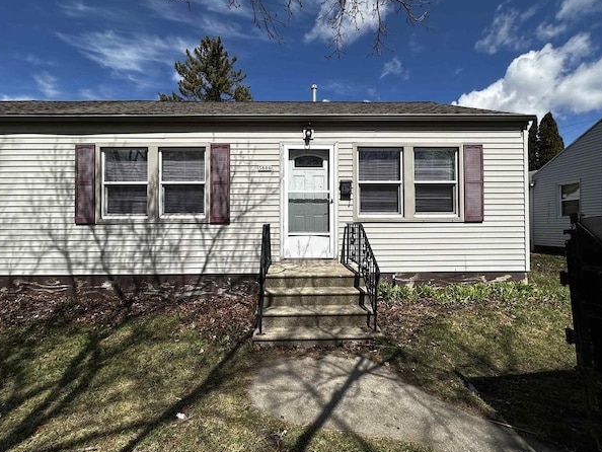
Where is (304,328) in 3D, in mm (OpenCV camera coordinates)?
(47, 1367, 4494)

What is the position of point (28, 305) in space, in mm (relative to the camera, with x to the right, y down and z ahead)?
(-4706, 1374, 5819)

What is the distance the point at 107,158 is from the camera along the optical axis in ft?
21.1

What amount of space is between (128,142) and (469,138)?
260 inches

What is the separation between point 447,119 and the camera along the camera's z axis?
6.41 meters

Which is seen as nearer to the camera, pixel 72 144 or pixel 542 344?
pixel 542 344

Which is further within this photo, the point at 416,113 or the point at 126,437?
the point at 416,113

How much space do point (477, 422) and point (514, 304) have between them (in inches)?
142

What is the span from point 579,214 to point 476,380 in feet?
6.65

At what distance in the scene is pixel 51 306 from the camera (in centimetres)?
580

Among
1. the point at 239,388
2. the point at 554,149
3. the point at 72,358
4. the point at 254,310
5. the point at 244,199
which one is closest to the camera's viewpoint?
the point at 239,388

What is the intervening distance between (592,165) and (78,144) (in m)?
15.6

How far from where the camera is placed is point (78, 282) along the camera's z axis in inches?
250

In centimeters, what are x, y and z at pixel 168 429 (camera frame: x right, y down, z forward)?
(-107, 165, 275)

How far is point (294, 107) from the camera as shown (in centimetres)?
750

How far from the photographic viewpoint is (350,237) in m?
6.47

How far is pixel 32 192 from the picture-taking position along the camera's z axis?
6301mm

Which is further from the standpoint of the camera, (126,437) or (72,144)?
(72,144)

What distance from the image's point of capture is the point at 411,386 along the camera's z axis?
344 cm

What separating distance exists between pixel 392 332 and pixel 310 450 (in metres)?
2.50

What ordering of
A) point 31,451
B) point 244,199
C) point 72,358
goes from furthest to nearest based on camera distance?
point 244,199
point 72,358
point 31,451

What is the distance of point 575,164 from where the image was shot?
41.5ft

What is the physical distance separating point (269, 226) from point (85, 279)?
3.62 metres
